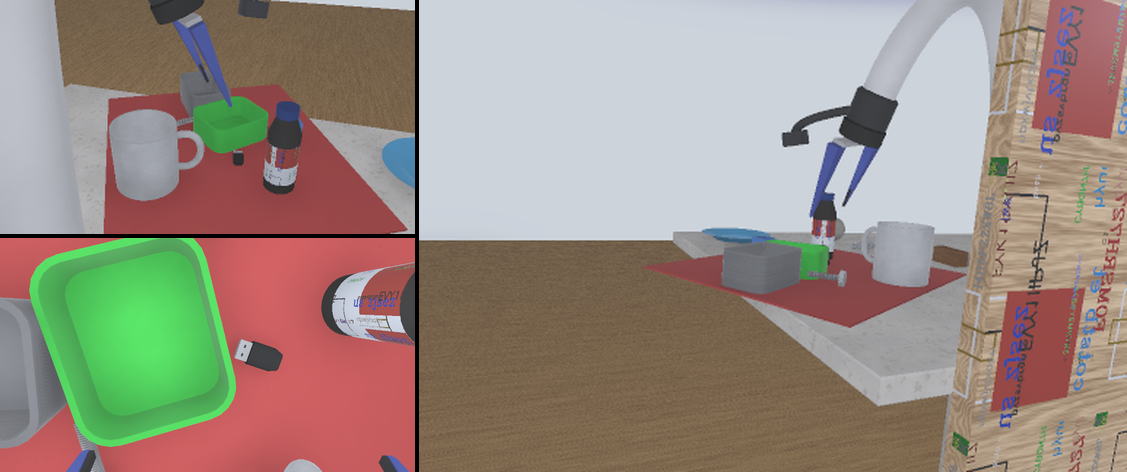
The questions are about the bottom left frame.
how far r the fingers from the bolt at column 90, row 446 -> About 5 inches.
